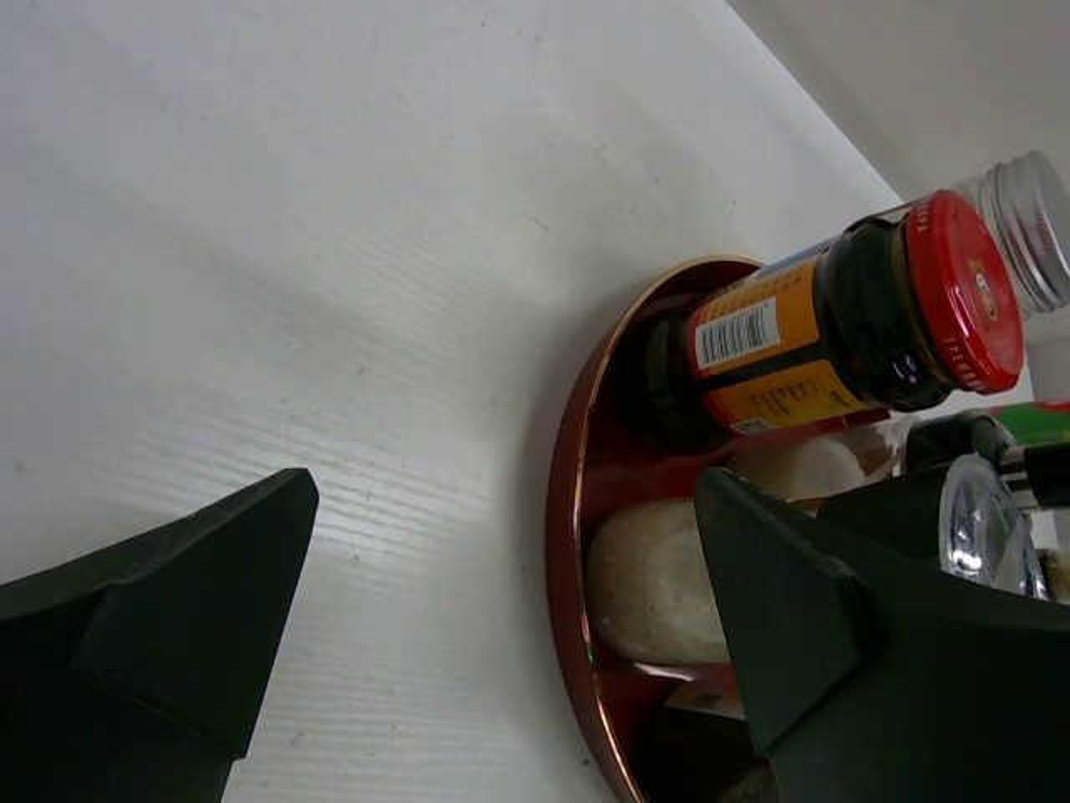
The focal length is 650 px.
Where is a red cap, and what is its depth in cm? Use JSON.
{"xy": [963, 288], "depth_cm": 18.9}
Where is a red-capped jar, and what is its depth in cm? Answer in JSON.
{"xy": [893, 318], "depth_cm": 19.5}
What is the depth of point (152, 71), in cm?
19.6
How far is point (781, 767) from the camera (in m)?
0.10
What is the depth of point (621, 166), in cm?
33.3
